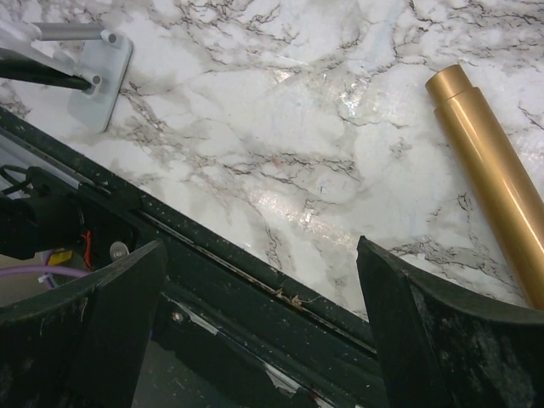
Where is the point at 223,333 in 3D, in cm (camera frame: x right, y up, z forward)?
(-5.3, -13.1, 34.2)

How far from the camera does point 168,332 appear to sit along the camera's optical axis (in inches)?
14.59

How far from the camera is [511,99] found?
0.229 metres

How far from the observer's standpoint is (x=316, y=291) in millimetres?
299

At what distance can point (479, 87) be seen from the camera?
23.6cm

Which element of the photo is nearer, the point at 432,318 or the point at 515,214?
the point at 432,318

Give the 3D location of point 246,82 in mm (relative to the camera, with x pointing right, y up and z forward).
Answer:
(-26, 115, 308)

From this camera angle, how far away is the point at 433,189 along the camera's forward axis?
0.254 meters

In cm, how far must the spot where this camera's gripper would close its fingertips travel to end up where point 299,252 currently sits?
15.8

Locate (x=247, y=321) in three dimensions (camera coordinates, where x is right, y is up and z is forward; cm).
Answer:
(-2.6, -11.6, 33.2)

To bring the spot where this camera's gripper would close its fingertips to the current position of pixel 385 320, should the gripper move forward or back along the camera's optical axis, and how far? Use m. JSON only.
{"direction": "back", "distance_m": 0.036}

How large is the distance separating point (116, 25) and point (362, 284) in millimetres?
386

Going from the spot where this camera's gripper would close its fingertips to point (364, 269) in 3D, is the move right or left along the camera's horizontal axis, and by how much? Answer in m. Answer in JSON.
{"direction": "right", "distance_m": 0.043}

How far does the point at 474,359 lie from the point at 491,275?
219 mm

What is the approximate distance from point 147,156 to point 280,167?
15.8 cm

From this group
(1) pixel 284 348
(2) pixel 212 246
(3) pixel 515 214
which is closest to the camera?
(3) pixel 515 214

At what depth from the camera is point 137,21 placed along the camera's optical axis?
1.157 ft

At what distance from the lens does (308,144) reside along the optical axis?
29.0 centimetres

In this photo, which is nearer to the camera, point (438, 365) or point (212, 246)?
point (438, 365)

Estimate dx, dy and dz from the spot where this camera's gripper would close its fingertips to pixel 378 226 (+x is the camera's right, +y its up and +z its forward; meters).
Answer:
(0.091, 0.003, 0.124)

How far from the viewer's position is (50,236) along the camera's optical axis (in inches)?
14.32

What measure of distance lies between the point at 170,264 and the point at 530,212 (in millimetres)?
323

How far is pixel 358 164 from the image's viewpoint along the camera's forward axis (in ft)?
0.902

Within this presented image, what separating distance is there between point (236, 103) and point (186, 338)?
253 mm

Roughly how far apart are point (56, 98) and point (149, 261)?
1.293 ft

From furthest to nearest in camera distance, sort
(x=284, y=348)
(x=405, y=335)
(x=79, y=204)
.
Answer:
(x=79, y=204)
(x=284, y=348)
(x=405, y=335)

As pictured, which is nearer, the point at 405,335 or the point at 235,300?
the point at 405,335
